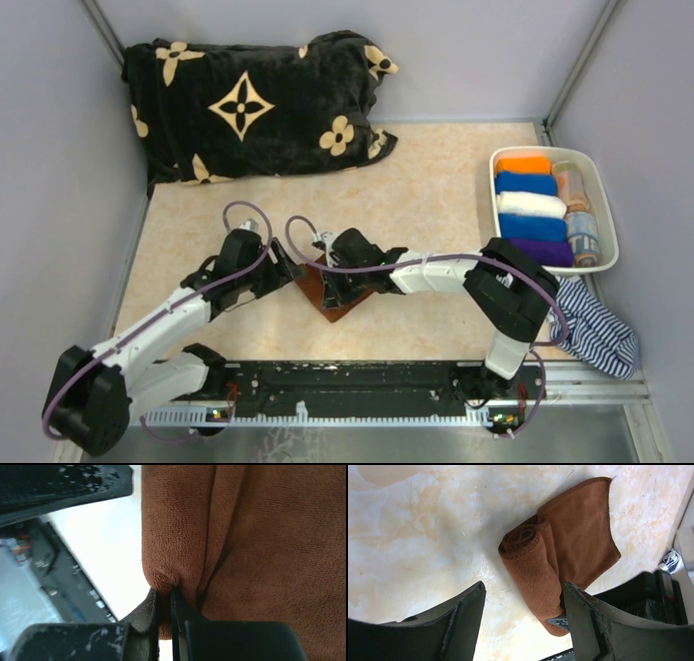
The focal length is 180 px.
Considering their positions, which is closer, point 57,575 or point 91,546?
point 91,546

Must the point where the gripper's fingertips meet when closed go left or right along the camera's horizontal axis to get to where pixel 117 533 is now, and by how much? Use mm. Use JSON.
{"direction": "left", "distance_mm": 58}

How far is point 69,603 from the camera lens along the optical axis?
0.884ft

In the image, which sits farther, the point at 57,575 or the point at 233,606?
the point at 57,575

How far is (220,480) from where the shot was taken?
0.366 ft

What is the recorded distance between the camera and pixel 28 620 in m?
0.36

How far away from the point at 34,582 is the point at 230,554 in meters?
0.34

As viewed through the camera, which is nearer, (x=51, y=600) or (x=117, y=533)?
(x=117, y=533)

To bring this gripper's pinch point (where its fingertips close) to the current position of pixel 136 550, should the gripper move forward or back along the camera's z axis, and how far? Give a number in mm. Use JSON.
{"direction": "forward", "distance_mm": 38}

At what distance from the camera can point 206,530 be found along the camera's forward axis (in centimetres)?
12.0

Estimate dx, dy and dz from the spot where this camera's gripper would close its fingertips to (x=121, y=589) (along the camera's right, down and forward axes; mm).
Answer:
(-58, 10, 65)

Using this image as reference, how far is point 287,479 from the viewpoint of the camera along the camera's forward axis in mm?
104

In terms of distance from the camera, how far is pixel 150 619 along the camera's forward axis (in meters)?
0.08

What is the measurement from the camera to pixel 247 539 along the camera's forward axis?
0.12 m

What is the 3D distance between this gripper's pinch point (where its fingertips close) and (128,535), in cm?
7.8

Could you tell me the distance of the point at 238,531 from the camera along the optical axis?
0.12m

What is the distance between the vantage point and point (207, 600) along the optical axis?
0.14m

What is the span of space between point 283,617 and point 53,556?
0.941ft

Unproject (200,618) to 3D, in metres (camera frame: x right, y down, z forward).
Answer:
(0.013, 0.025, 0.081)

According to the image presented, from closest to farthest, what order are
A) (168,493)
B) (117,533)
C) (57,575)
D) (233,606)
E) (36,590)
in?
(168,493) → (233,606) → (117,533) → (57,575) → (36,590)

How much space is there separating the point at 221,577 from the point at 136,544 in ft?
0.31

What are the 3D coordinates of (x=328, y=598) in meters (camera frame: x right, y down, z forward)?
(0.097, 0.022, 0.109)

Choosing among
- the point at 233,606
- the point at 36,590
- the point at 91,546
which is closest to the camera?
the point at 233,606

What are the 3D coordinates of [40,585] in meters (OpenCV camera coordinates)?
(-0.227, 0.037, 0.298)

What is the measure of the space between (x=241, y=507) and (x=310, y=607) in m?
0.08

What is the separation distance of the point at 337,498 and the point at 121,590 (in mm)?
206

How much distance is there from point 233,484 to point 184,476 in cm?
3.2
